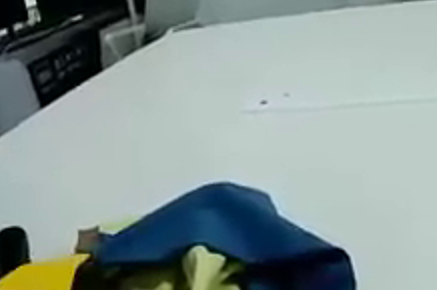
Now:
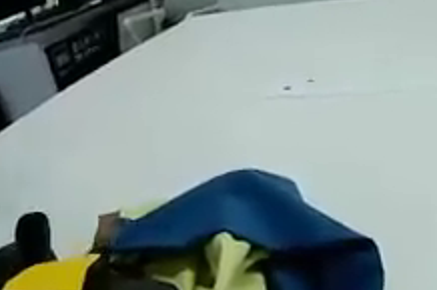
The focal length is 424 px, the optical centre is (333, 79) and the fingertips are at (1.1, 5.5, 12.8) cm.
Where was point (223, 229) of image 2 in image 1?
[198, 242]
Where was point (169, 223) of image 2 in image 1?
[146, 237]
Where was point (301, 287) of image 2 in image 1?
out of view
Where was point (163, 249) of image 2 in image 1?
[141, 262]
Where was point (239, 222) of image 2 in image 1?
[214, 235]
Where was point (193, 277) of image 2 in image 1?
[171, 289]
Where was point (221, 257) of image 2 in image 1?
[196, 269]
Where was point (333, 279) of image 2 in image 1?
out of view
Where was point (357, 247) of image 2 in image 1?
[329, 258]
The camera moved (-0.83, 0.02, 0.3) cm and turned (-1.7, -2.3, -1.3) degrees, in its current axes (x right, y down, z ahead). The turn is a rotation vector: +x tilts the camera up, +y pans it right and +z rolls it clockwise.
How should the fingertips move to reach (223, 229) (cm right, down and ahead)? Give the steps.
In image 1: (198, 242)
Lens distortion: too large to triangulate
Depth: about 23.4 cm
Right of the camera: about -6.5 cm
Down from the camera: about 8.9 cm
From the fingertips = (right, down, depth) - fingertips = (-6.5, 8.9, 23.4) - (1.1, 5.5, 12.8) = (-7.6, 3.4, 10.6) cm
If I closed now, would that point be between the fingertips? no
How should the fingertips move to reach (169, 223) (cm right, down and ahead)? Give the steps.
In image 1: (146, 237)
Lens distortion: too large to triangulate
Depth: about 24.5 cm
Right of the camera: about -10.4 cm
Down from the camera: about 9.2 cm
From the fingertips = (right, down, depth) - fingertips = (-10.4, 9.2, 24.5) - (1.1, 5.5, 12.8) = (-11.5, 3.7, 11.7) cm
If I closed now, would that point be between the fingertips? no
